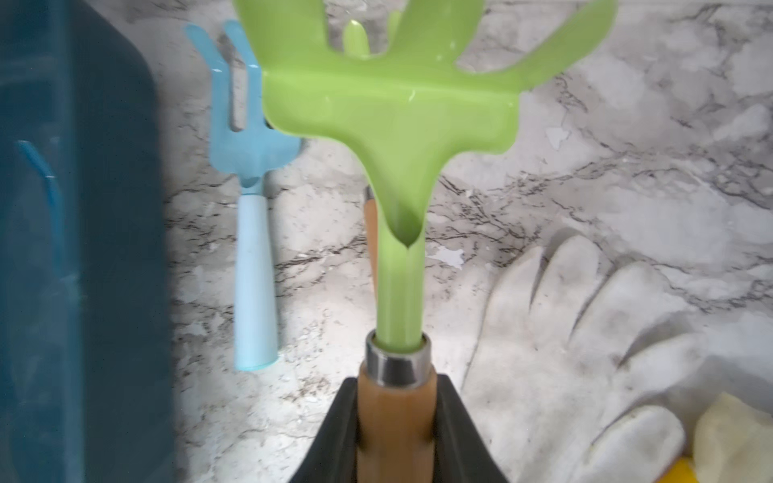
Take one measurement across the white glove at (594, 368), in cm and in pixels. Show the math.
Real span ≈ 11.5 cm
Edges: (478, 344), (669, 385)
Apparent span = sqrt((669 - 478)^2 + (385 - 344)^2) = 195 px
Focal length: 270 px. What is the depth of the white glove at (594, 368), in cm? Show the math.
Depth = focal length * real span / apparent span = 270 * 11.5 / 195 = 15.9 cm
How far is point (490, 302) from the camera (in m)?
0.175
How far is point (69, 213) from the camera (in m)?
0.120
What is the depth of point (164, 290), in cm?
17.4
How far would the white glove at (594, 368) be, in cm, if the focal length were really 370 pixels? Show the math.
Depth = focal length * real span / apparent span = 370 * 11.5 / 195 = 21.8 cm
